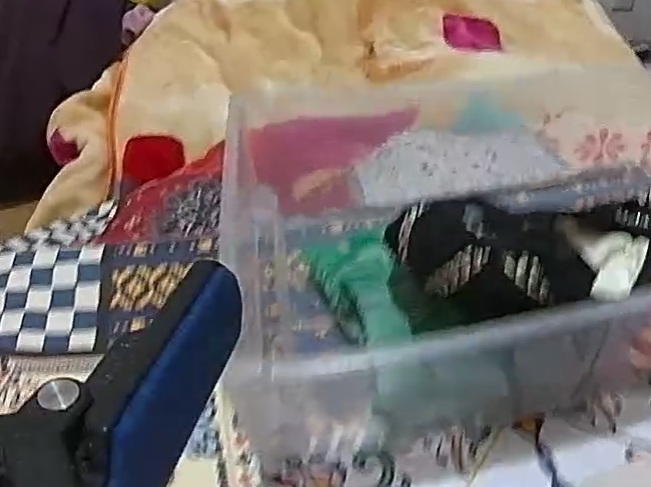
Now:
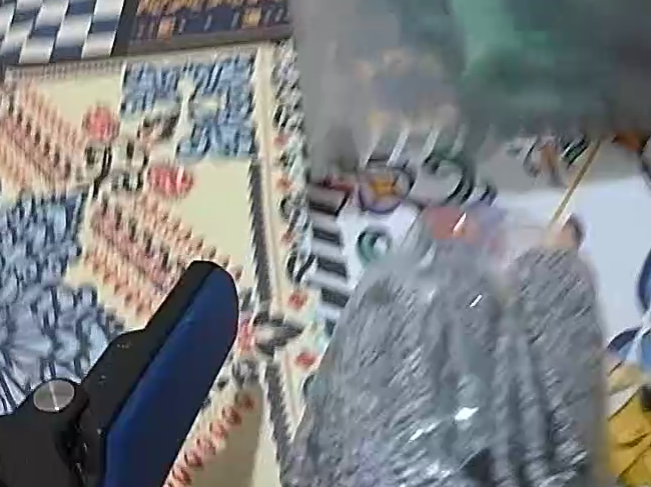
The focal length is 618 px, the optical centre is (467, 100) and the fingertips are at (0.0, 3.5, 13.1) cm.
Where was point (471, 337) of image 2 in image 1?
out of view
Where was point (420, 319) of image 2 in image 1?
out of view
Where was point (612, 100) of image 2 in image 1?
[514, 389]
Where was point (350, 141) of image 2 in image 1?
[294, 440]
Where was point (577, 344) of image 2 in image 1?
out of view
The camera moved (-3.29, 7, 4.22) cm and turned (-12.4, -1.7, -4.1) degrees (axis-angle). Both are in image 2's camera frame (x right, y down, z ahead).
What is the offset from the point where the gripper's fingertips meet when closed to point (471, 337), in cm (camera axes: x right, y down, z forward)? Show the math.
In image 1: out of view, so can't triangulate
Depth: about 12.2 cm
Right of the camera: about 0.1 cm
Down from the camera: about 4.9 cm
From the fingertips = (right, down, depth) - fingertips = (0.1, 4.9, 12.2) - (0.0, 3.5, 13.1) = (0.1, 1.4, -0.9) cm
Between the fingers? maybe
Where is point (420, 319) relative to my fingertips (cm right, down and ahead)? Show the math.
In image 1: out of view, so can't triangulate
Depth: about 12.4 cm
Right of the camera: about -1.0 cm
Down from the camera: about 4.6 cm
From the fingertips = (right, down, depth) - fingertips = (-1.0, 4.6, 12.4) - (0.0, 3.5, 13.1) = (-1.0, 1.1, -0.7) cm
Between the fingers? yes
